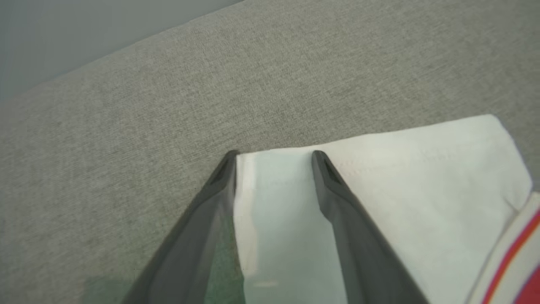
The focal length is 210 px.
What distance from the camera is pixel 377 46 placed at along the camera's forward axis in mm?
119

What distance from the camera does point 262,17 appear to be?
5.06 inches

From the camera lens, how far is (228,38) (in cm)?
12.5

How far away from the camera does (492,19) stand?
0.400 ft

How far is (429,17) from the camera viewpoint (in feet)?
0.407

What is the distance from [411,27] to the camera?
4.82 inches

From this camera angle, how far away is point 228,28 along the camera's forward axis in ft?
0.418

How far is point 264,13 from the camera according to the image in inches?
5.08

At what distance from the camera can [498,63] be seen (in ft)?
0.364
